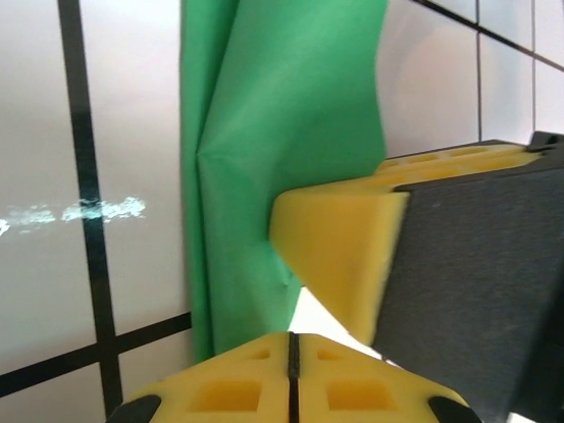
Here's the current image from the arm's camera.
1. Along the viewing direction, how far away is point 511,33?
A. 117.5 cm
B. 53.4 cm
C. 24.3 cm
C
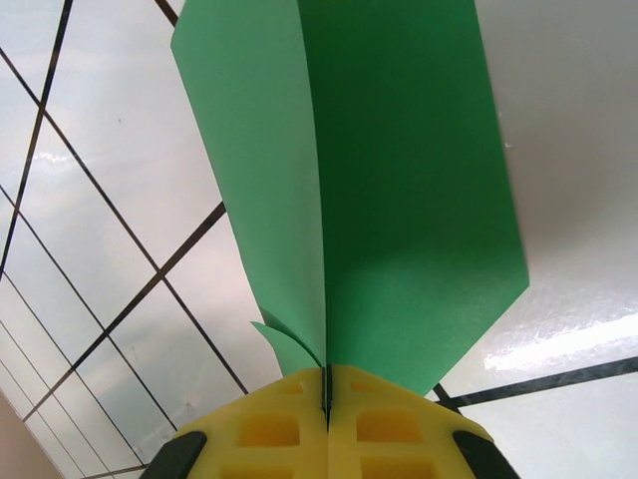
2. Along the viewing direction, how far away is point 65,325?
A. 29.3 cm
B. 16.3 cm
A
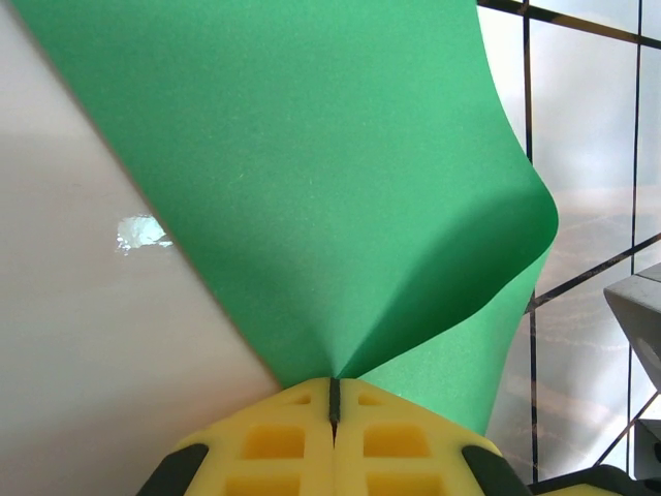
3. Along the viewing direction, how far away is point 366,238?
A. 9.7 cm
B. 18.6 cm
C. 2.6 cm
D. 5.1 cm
A
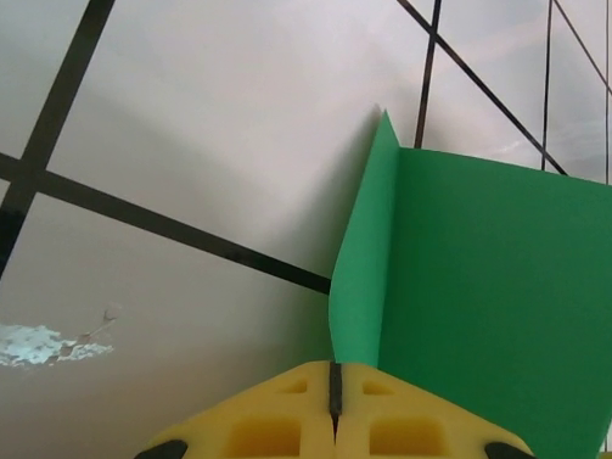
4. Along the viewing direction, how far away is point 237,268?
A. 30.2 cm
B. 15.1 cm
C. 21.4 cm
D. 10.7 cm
D
